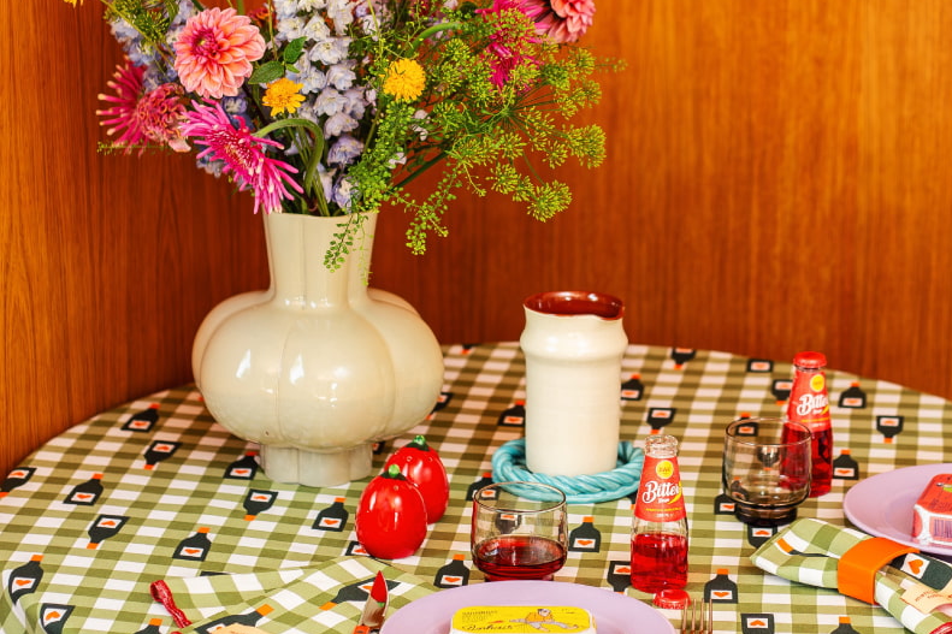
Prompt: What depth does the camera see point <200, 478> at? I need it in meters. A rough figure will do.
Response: 2.1 metres

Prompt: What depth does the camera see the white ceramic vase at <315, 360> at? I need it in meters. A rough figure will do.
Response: 2.1 metres

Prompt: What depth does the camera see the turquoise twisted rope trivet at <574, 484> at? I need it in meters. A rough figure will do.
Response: 2.1 metres

